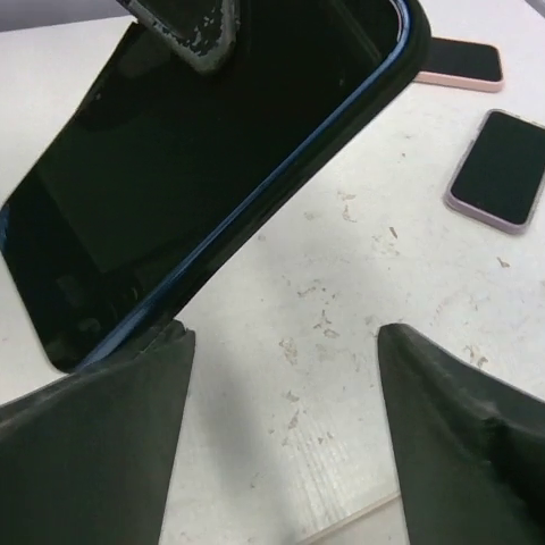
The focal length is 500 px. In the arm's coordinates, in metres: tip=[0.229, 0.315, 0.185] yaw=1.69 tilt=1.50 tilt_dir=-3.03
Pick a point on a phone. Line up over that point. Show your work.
Phone: pixel (493, 192)
Where the gripper would land: (274, 479)
Error right in the image ≈ 0.189 m
Error up in the image ≈ 0.238 m
Image right, in the arm's axes = (cos(yaw), sin(yaw)) = (cos(1.69), sin(1.69)) = (-0.119, 0.993)
Image up, in the arm's axes = (-sin(yaw), cos(yaw)) = (-0.993, -0.119)
Move = error right · image right + error up · image up = 0.189 · (-0.119, 0.993) + 0.238 · (-0.993, -0.119) = (-0.259, 0.159) m
New position = tip + move = (0.229, 0.315) + (-0.259, 0.159) = (-0.030, 0.474) m
Distance to move = √((-0.259)² + 0.159²) = 0.304 m
Lined up before the move (within 0.02 m)? 0.304 ≥ 0.02, so no
